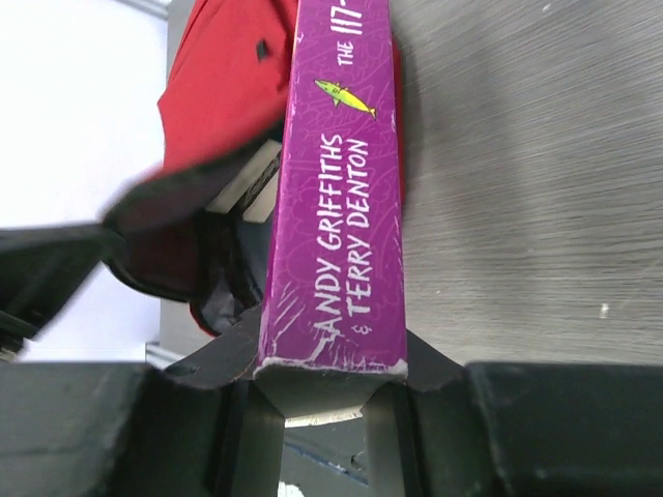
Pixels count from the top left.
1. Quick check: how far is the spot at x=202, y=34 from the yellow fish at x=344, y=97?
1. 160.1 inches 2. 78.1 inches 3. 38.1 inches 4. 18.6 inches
4
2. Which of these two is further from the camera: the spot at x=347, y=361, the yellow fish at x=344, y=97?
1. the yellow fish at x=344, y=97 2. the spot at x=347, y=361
1
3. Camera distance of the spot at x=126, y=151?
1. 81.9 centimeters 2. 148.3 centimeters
1
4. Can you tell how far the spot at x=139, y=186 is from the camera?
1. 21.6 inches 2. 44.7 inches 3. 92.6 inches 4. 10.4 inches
4
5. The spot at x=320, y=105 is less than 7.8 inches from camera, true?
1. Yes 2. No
1
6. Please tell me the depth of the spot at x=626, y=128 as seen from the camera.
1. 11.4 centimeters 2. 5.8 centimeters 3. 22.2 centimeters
3
